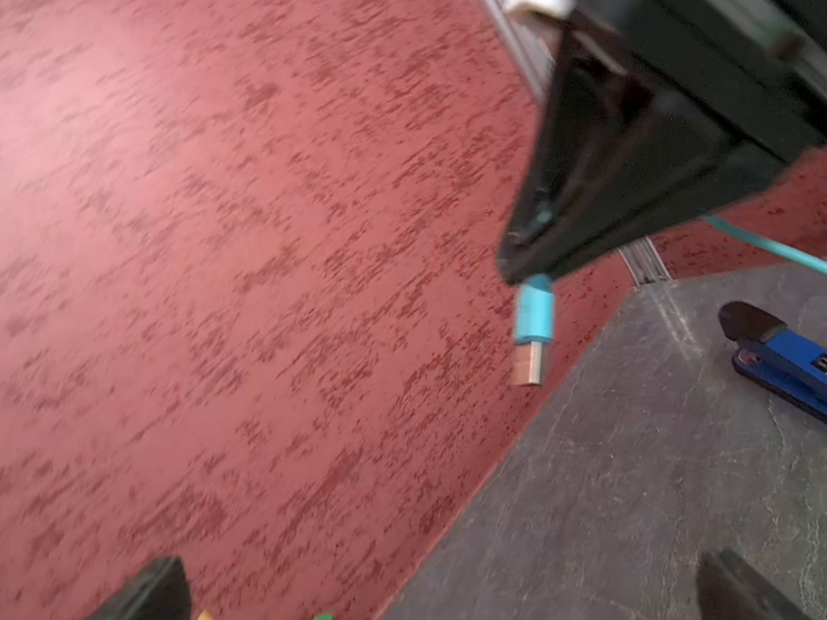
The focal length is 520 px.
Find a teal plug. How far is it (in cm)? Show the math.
Position in the image: (536, 294)
Edge pixels: (529, 385), (539, 274)
Apparent span = √((539 − 529)² + (385 − 274)²) = 111 px
Real span ≈ 3.3 cm
Distance from the camera = focal length × real span ÷ apparent span = 520 × 3.3 ÷ 111 = 15.5 cm
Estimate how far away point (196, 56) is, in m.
0.509
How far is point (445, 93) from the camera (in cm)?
66.4
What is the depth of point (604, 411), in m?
0.566
